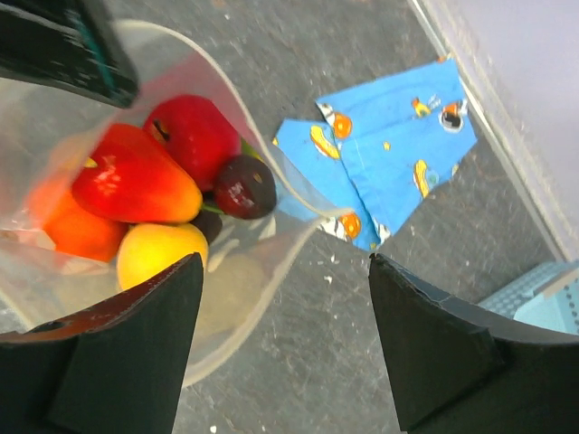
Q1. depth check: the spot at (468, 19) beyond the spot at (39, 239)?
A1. yes

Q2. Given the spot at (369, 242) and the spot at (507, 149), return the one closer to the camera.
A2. the spot at (369, 242)

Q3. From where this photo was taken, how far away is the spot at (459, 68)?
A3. about 528mm

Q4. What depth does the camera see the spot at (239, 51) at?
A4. about 409mm

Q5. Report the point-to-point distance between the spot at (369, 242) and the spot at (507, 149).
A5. about 299mm

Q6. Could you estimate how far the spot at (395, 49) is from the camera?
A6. about 496mm

